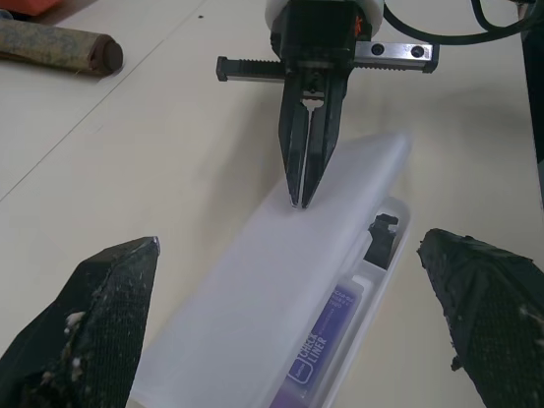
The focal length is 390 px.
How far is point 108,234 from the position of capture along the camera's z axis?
25.3 cm

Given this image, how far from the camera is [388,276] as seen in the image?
241 mm

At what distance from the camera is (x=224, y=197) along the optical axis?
0.888ft

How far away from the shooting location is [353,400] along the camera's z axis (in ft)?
0.643

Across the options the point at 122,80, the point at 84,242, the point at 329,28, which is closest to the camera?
the point at 329,28

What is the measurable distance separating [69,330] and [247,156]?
0.825 ft

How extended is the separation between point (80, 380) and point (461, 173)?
30.5 centimetres

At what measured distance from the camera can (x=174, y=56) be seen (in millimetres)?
406

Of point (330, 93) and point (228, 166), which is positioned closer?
point (330, 93)

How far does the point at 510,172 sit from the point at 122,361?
32.1cm

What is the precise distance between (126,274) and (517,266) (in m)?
0.076

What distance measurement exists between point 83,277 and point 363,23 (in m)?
0.202

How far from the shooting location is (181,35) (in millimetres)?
436

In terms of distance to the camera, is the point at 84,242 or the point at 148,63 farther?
the point at 148,63

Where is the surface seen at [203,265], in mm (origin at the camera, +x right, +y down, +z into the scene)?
(-42, 38, 233)

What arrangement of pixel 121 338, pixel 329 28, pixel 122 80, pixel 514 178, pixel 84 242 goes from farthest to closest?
pixel 122 80 > pixel 514 178 > pixel 84 242 > pixel 329 28 > pixel 121 338

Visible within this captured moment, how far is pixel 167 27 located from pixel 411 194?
34.0 centimetres

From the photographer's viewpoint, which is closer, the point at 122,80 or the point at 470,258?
the point at 470,258

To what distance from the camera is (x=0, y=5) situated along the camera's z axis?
1.425 ft

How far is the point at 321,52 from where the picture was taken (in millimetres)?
197

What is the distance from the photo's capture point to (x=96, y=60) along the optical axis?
364 mm

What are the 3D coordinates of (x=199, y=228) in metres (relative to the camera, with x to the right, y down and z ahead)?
(-0.048, 0.016, 0.253)

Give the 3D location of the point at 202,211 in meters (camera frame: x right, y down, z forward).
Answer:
(-0.047, 0.006, 0.262)
